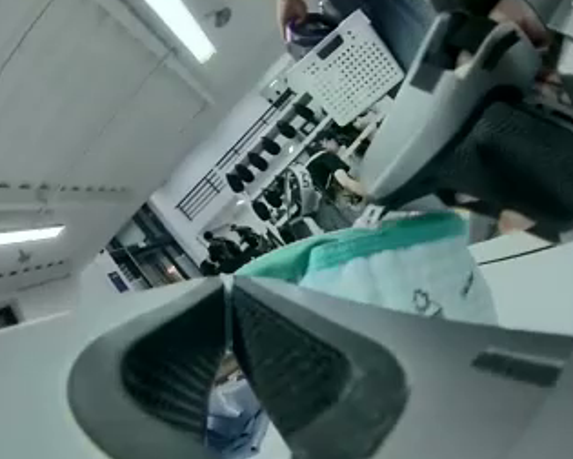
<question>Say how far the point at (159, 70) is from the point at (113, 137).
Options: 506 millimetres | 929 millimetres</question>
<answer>929 millimetres</answer>
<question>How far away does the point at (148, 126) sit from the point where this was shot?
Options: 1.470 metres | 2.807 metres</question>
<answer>2.807 metres</answer>
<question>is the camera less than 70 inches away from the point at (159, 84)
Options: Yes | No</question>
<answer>No</answer>
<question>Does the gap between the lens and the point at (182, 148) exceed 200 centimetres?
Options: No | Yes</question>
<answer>Yes</answer>
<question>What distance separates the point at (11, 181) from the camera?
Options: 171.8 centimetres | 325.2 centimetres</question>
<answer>171.8 centimetres</answer>
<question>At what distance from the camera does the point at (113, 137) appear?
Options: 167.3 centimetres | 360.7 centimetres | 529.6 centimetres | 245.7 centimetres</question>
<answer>245.7 centimetres</answer>
